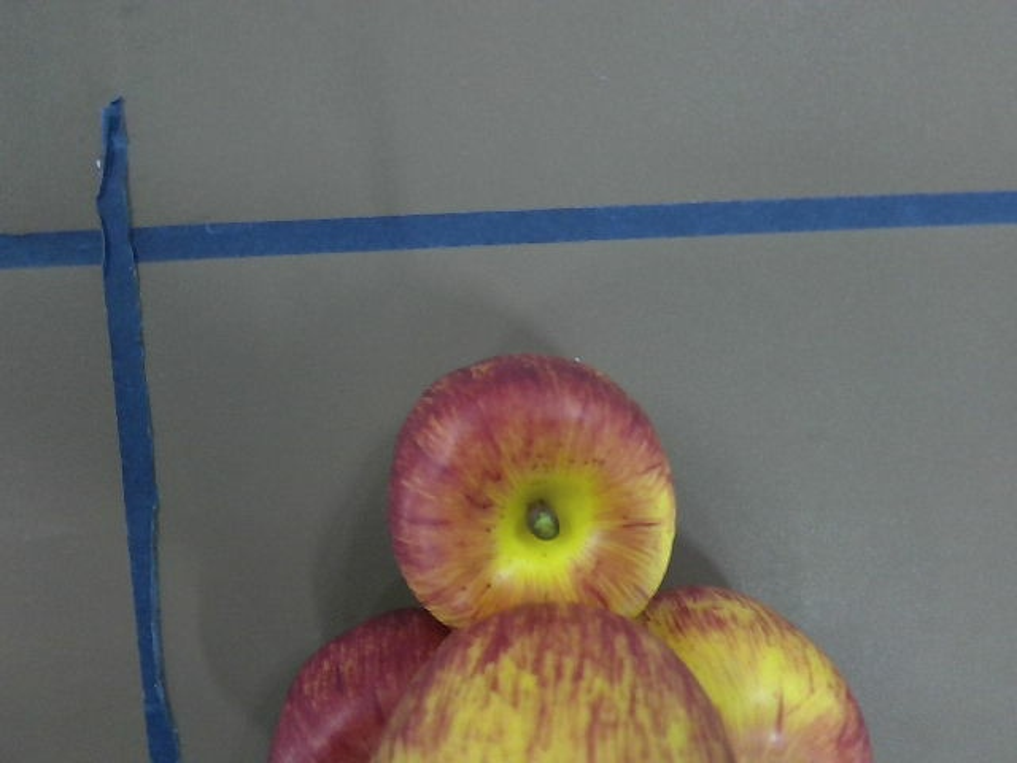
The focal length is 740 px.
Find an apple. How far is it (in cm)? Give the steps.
Position in the image: (531, 493)
Opposite edges: (390, 496), (671, 479)
Apparent span = sqrt((671 - 390)^2 + (496 - 479)^2) = 282 px
Physical span: about 6.3 cm
Distance = focal length * physical span / apparent span = 740 * 6.3 / 282 = 16.5 cm
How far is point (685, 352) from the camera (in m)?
0.218
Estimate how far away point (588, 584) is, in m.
0.160
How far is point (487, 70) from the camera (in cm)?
20.8
